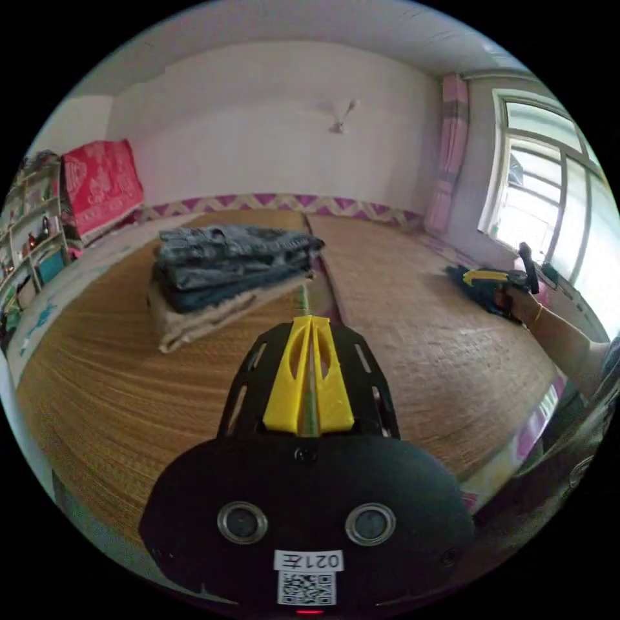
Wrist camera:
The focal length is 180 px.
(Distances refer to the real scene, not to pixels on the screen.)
How far is the spot at pixel column 299, row 181 located from the spot at pixel column 155, row 327? Use a full sentence.
The straight-line distance between the spot at pixel column 299, row 181 and the spot at pixel column 155, row 327 is 165.6 cm.
Identify the one closer to the camera: the spot at pixel column 214, row 164 or the spot at pixel column 457, row 381. Use a full sentence.
Of the spot at pixel column 214, row 164 and the spot at pixel column 457, row 381, the one in front from the camera's view is the spot at pixel column 457, row 381.
which is nearer, the spot at pixel column 346, row 158 or the spot at pixel column 187, row 283
Use a full sentence.
Depth-wise, of the spot at pixel column 346, row 158 and the spot at pixel column 187, row 283, the nearer is the spot at pixel column 187, row 283.
depth from camera for the spot at pixel column 299, row 181
Use a full sentence.
Measured from the camera, the spot at pixel column 299, row 181 is 138.5 cm away.
Need depth of the spot at pixel column 155, row 327 from the camera. Use a full sentence.
The z-distance from the camera to the spot at pixel column 155, row 327 is 30.6 cm.
How far from the spot at pixel column 346, row 158 is the spot at pixel column 284, row 218? Use a full sentence.
From the spot at pixel column 284, row 218 to the spot at pixel column 346, row 158 it is 89.5 cm.
How far away does the spot at pixel column 284, row 218 sit from the point where this was shot? Use a full sentence.
The spot at pixel column 284, row 218 is at a depth of 119.8 cm.
